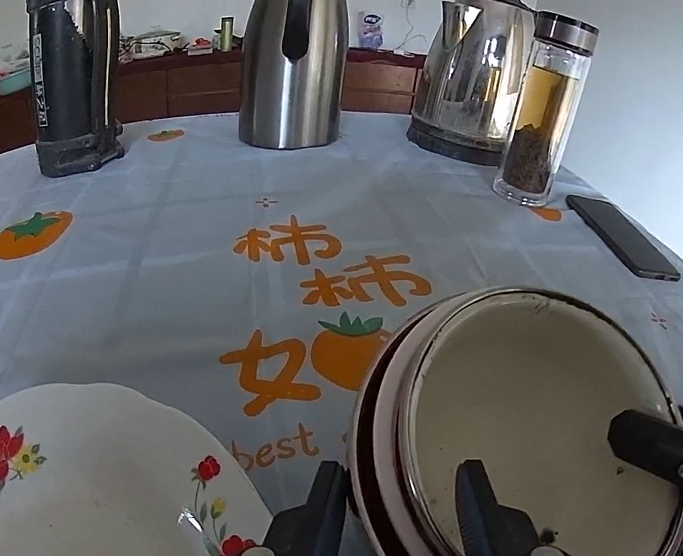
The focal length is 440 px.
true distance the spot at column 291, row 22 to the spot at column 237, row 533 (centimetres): 44.6
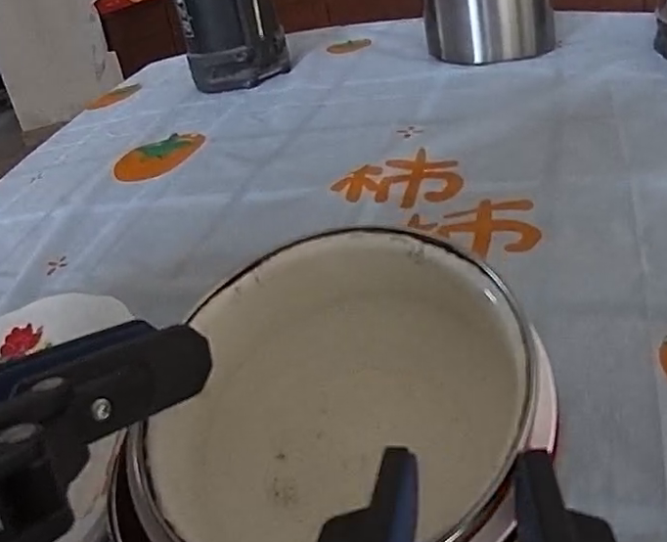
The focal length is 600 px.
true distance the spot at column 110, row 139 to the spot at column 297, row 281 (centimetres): 51.9
